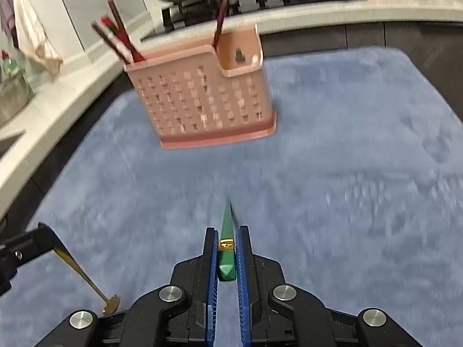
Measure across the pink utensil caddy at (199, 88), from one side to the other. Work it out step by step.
Physical span ≈ 16.2 cm
Edges: (189, 39), (212, 145)
Apparent span = √((212 − 189)² + (145 − 39)²) = 108 px
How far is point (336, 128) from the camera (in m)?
0.385
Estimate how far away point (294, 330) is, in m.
0.063
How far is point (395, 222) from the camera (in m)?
0.255
